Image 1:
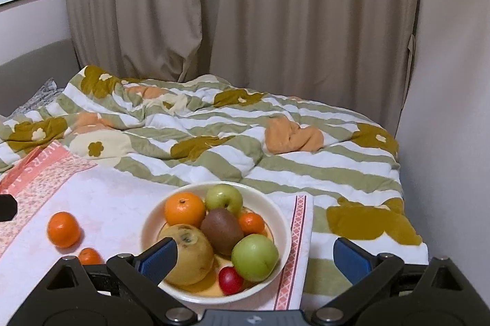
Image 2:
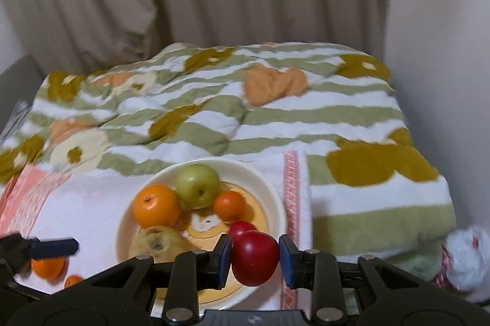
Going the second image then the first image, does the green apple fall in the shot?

yes

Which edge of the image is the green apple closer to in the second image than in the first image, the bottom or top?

top

